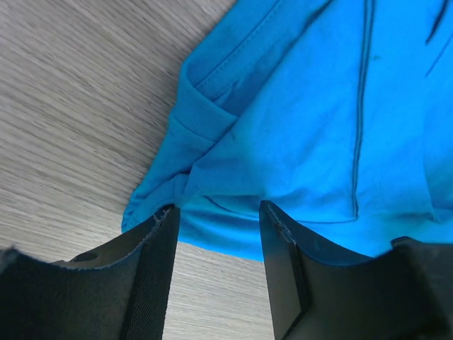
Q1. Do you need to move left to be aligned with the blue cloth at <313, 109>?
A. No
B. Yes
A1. A

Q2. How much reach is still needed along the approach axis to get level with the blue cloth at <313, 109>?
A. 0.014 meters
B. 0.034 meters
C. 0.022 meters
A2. B

